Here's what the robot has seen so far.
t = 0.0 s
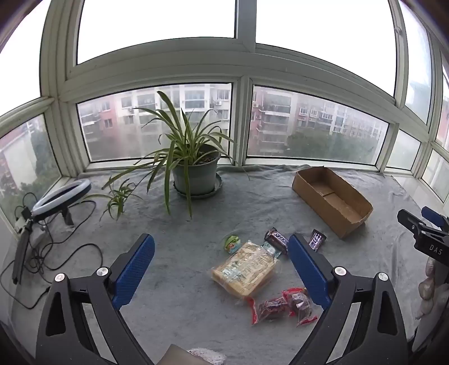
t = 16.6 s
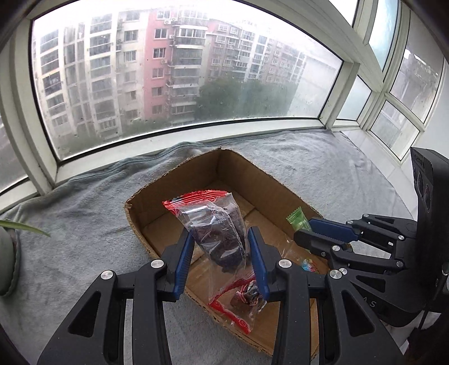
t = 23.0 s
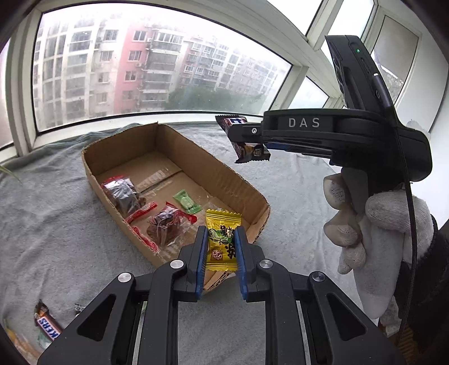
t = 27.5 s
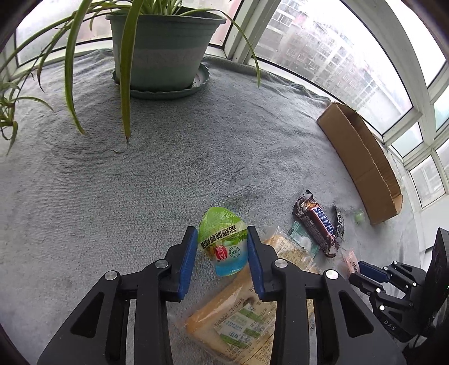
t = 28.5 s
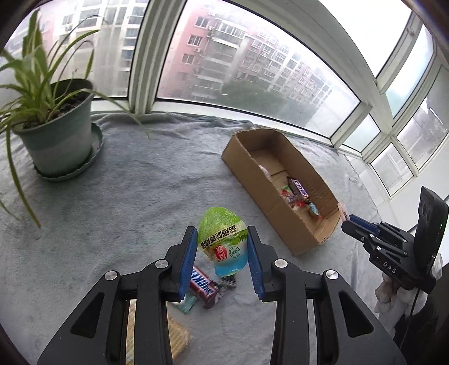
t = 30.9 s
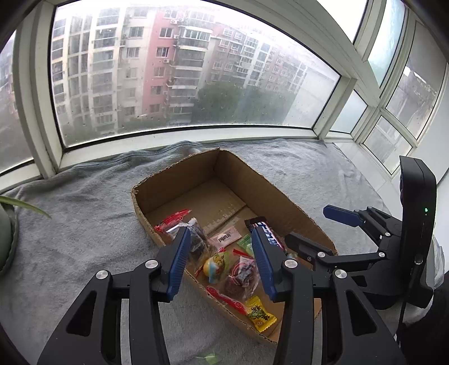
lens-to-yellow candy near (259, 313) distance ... 163mm
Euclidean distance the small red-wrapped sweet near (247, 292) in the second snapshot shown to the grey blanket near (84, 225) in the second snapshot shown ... 231mm
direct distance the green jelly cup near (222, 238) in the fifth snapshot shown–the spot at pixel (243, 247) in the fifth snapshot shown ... 15mm
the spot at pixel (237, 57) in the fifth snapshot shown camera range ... 329mm
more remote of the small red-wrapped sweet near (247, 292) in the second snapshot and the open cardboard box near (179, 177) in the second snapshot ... The open cardboard box
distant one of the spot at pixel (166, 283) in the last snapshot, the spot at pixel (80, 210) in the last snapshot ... The spot at pixel (80, 210) in the last snapshot
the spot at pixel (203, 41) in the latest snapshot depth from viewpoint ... 226mm
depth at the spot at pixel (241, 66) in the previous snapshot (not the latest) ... 353mm
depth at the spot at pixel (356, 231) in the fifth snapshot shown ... 174mm
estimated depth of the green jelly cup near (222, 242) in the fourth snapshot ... 107mm
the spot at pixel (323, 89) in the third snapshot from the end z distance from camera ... 402mm
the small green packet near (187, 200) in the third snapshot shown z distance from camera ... 268mm
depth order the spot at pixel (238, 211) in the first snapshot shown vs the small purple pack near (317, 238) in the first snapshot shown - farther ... The spot at pixel (238, 211) in the first snapshot shown
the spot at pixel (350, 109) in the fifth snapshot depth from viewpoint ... 591mm
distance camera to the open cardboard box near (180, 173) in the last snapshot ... 240mm
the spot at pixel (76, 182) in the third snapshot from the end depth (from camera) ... 117mm
